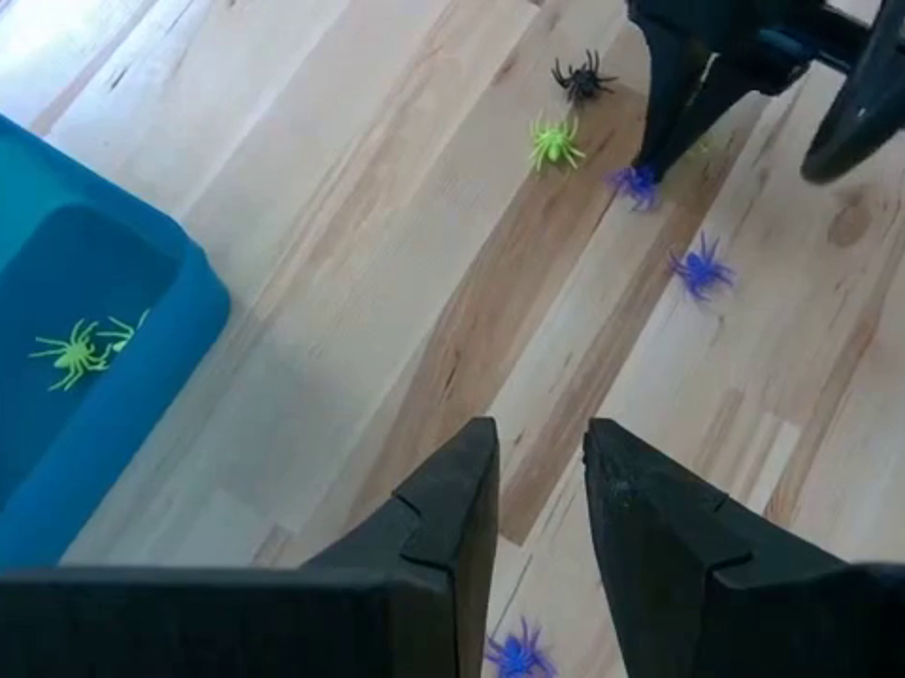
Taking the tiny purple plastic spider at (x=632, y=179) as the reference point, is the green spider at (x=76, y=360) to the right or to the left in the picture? left
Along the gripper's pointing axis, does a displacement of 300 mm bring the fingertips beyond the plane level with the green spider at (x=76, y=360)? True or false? true
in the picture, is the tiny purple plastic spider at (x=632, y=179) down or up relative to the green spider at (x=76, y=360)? up
